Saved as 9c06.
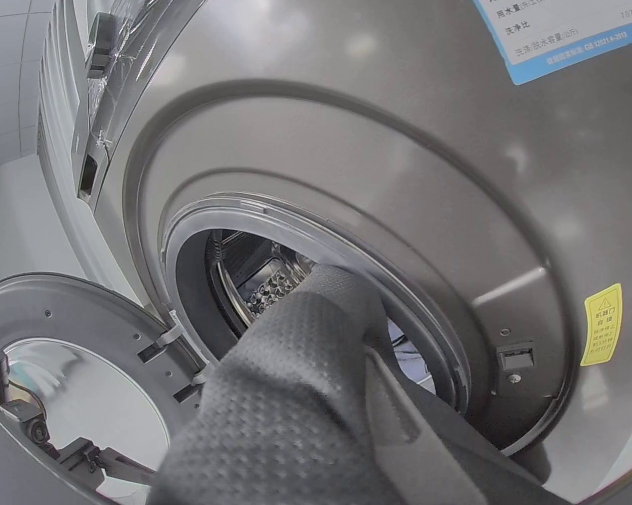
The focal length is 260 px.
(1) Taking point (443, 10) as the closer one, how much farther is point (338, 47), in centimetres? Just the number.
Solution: 2.4
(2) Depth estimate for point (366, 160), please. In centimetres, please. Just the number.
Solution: 11.0
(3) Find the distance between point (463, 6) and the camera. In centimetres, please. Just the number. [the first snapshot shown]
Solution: 5.2
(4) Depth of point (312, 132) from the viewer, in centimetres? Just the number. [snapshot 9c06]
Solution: 11.5
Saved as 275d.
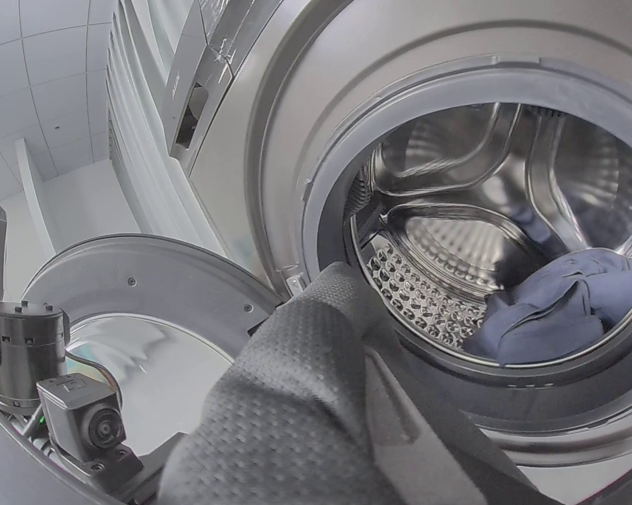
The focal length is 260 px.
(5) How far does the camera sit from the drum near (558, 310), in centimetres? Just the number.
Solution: 23.9
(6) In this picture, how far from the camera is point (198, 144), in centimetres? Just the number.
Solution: 27.6
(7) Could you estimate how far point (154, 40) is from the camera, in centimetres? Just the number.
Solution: 102.2
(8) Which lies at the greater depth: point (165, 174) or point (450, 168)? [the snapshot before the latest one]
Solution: point (165, 174)
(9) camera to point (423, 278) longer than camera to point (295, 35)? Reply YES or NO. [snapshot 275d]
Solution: YES
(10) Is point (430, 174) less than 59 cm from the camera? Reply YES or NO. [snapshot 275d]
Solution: YES
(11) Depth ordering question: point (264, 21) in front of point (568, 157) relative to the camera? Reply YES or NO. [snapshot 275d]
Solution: YES
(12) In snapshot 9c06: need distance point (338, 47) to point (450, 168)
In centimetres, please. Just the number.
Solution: 6.6
